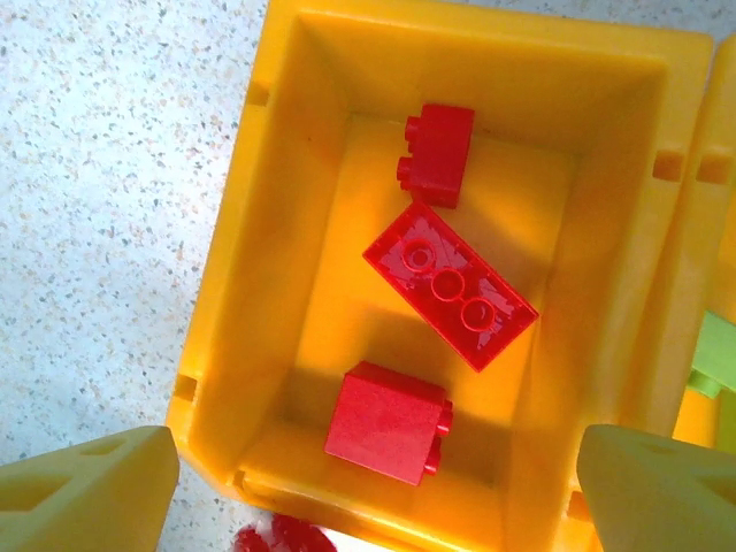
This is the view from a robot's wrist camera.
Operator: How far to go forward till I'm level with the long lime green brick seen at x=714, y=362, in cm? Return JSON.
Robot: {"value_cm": 5.3}
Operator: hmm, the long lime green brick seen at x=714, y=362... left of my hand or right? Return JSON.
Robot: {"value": "right"}
